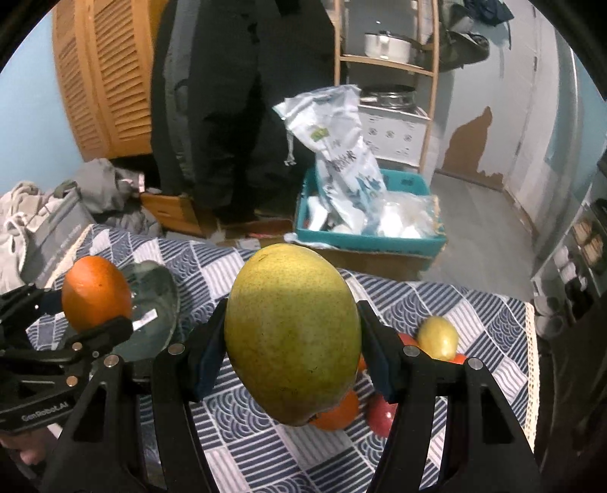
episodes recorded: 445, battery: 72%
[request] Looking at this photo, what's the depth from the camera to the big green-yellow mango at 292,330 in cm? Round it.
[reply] 8 centimeters
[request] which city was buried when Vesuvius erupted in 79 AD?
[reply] Pompeii, along with Herculaneum
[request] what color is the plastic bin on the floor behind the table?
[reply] The bin is teal.
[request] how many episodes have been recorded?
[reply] 445 episodes
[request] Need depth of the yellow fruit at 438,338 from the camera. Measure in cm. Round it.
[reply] 25 centimeters
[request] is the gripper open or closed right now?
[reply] The gripper is closed around a large green-yellow fruit.
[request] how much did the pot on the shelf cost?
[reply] Can't tell the pot's price from the photo.
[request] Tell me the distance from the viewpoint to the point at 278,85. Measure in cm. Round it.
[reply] 45 centimeters
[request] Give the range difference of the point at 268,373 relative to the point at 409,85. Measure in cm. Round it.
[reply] -60 centimeters
